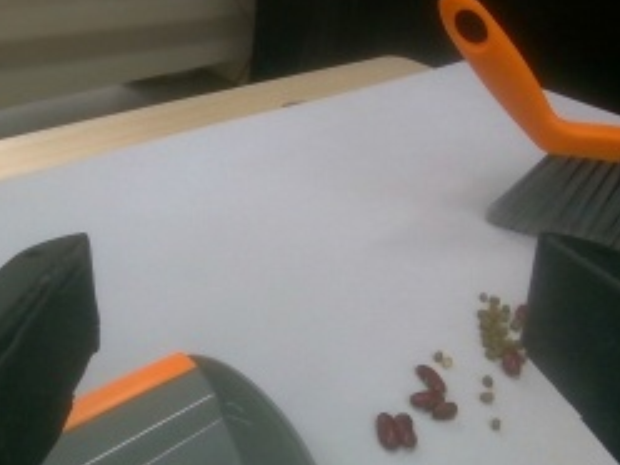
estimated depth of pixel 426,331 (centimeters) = 28
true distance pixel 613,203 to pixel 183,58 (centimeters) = 145
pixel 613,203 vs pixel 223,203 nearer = pixel 223,203
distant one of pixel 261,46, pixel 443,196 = pixel 261,46
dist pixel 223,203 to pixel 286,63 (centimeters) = 135
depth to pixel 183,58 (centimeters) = 163
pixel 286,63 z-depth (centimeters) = 162
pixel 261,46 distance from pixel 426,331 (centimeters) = 149
